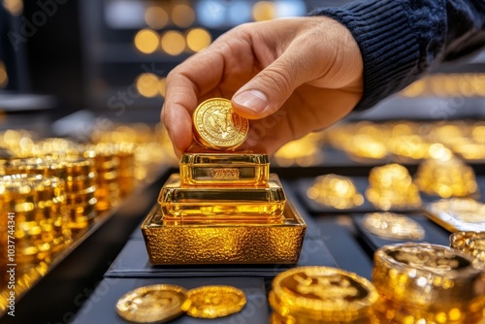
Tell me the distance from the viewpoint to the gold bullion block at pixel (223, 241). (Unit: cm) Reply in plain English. Measured from the camera, the gold bullion block at pixel (223, 241) is 36 centimeters away.
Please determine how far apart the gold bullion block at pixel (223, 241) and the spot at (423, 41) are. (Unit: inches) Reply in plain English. Between the gold bullion block at pixel (223, 241) and the spot at (423, 41), the distance is 8 inches.
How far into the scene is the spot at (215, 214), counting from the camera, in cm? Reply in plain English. Along the camera's viewing axis, the spot at (215, 214) is 36 centimeters out.
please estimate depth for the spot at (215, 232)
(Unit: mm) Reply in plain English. The spot at (215, 232) lies at roughly 357 millimeters from the camera.
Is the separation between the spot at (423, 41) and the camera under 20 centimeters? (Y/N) N
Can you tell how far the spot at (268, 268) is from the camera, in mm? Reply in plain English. The camera is separated from the spot at (268, 268) by 364 millimeters.
